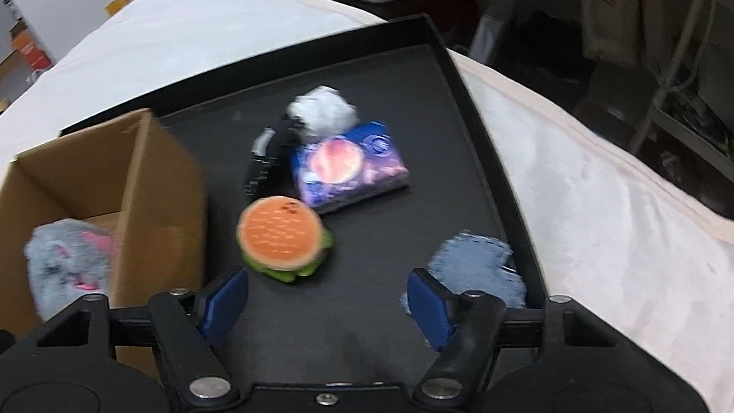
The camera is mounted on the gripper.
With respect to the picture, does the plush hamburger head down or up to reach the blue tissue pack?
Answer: up
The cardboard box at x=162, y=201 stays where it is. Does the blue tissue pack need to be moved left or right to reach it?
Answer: left
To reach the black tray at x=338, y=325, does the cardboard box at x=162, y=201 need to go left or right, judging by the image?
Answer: right
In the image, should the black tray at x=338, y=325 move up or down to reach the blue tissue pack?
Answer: up
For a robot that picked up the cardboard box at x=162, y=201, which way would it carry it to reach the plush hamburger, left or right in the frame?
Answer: right
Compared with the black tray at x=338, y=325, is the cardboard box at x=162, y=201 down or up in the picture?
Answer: up
